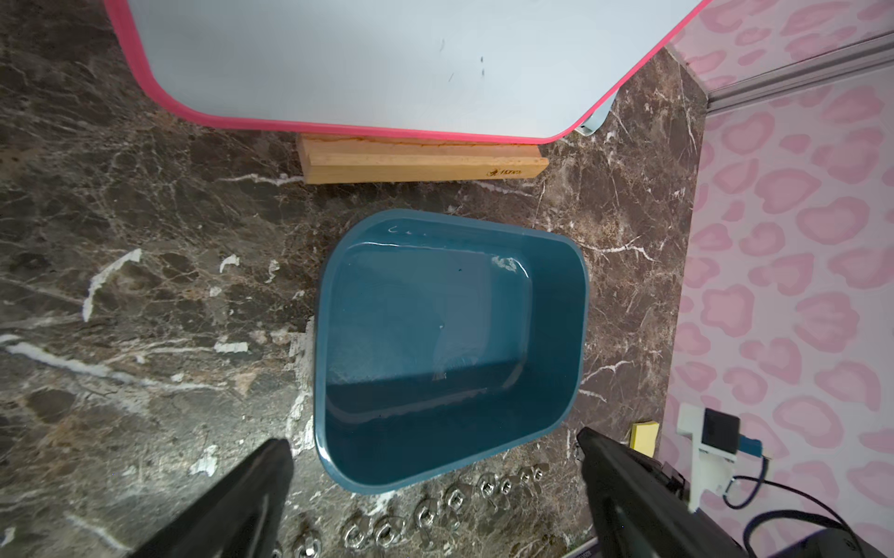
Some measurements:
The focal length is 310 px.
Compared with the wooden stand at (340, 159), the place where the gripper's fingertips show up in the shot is lower.
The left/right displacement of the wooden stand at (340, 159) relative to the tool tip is 0.05 metres to the left.
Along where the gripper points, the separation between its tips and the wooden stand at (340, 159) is 0.12 metres.
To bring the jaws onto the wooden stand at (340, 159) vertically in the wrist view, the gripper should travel 0.07 metres up.
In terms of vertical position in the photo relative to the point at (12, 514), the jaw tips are further up.
